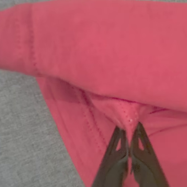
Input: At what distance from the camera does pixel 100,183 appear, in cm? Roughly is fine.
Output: 6
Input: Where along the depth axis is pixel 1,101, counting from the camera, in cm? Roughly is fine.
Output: 12
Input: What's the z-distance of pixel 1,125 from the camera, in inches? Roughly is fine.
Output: 4
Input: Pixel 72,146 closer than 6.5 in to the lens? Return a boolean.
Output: true
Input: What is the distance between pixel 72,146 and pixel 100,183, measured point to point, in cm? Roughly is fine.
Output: 5
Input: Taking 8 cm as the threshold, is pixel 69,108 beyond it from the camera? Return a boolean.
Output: true
